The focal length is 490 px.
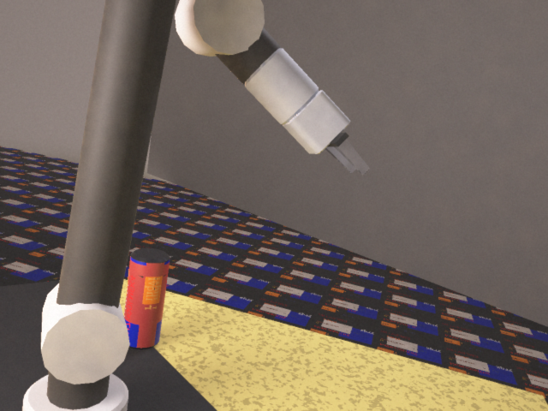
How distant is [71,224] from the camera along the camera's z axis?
0.461m

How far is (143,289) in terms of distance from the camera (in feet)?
2.161

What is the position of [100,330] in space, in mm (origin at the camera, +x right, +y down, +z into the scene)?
(-164, 118, 462)

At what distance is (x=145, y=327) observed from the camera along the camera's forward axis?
672 millimetres

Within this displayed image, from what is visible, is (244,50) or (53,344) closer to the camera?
(53,344)

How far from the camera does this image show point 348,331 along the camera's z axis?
2.436 meters

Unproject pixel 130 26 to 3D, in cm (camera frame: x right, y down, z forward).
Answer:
(-12.3, -15.4, 42.0)

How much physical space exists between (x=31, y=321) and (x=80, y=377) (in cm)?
29.4

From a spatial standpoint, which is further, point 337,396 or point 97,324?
point 337,396

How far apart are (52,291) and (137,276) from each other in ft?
0.496

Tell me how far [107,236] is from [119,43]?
174mm

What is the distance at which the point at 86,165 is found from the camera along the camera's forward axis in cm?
44.5

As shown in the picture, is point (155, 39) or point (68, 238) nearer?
point (155, 39)

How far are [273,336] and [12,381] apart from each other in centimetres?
37.6

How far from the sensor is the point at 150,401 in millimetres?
574

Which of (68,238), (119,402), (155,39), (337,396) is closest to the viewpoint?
(155,39)

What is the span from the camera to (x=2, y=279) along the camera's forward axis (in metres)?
2.371

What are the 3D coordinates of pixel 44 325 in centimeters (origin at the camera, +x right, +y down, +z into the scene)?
(-22.2, 11.6, 47.3)

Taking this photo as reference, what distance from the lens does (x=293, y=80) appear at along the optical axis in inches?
21.07

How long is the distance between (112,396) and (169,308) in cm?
31.1

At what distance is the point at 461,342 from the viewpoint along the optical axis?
252.9cm

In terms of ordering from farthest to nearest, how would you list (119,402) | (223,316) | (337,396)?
(223,316)
(337,396)
(119,402)
